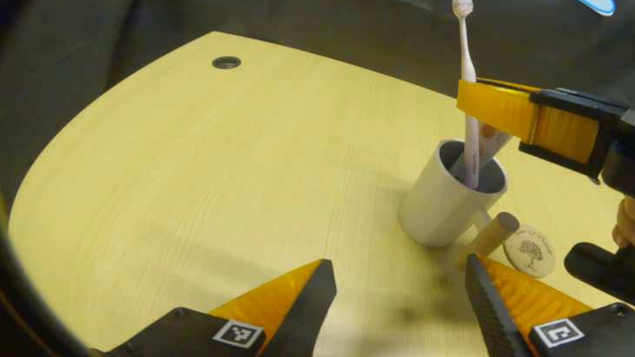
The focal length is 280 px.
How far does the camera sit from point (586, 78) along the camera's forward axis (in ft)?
1.265

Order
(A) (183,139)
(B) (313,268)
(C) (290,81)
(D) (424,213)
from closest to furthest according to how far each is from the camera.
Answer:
(B) (313,268) < (D) (424,213) < (A) (183,139) < (C) (290,81)

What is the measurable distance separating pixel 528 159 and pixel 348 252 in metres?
0.450

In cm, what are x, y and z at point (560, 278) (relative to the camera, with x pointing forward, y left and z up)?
(25.8, -32.2, -18.2)

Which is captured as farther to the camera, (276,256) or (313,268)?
(276,256)

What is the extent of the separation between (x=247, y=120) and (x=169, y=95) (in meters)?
0.162

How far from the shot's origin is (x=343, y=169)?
36.2 cm

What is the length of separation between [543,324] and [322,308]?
10.7 centimetres

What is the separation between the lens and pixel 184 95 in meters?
0.412

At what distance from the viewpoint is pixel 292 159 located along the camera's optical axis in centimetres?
35.9

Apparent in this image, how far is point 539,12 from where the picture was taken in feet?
1.084

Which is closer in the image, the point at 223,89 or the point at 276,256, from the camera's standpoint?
the point at 276,256

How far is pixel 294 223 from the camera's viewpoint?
29.4cm

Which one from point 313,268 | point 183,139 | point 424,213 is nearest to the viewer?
point 313,268

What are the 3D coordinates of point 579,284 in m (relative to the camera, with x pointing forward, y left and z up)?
(0.245, -0.364, -0.205)

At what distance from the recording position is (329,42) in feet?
1.820

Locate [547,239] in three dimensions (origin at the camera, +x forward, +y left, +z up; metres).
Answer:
(0.308, -0.339, -0.123)

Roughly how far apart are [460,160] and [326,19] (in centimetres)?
48.0

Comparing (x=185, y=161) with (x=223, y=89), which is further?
(x=223, y=89)

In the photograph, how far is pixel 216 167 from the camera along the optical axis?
328mm

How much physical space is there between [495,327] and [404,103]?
51.2cm

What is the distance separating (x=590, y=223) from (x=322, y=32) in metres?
0.740

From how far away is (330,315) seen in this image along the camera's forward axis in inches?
9.02
